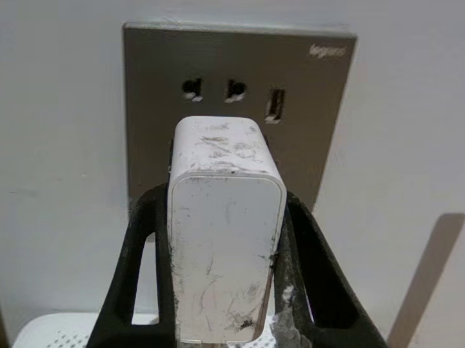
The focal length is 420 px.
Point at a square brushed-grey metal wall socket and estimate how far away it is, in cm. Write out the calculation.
Pixel: (286, 64)
Endpoints: (126, 114), (337, 114)
Span in the image = 337 - 126 = 211 px
True span ~ 8.9 cm
Depth = focal length * true span / span in the image = 420 * 8.9 / 211 = 17.7 cm
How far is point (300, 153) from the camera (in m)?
0.186
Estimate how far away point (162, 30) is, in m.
0.161
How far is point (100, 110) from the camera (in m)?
0.186
